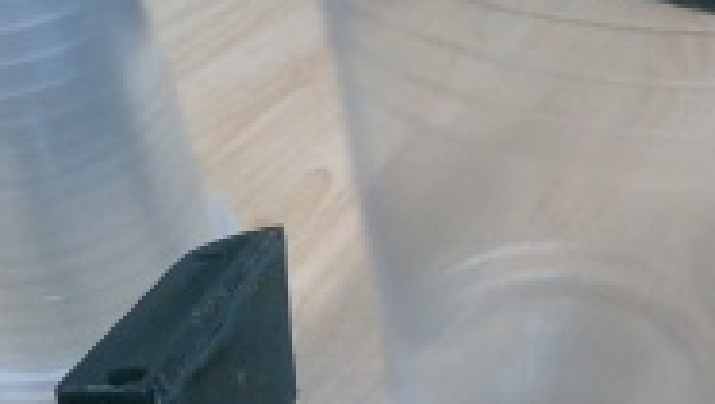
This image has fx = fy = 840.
Q: closer one? the spot at pixel (297,402) / the spot at pixel (121,167)
A: the spot at pixel (121,167)
Q: The spot at pixel (109,213) from the spot at pixel (121,167), distance? Use centimetres.
A: 0.9 centimetres
Q: Please tell me the depth of the spot at pixel (255,317) as seen from the camera. Use centimetres.
A: 11.6 centimetres
Q: Give me the range from the camera to the spot at pixel (109,213). Use centimetres.
A: 16.0 centimetres
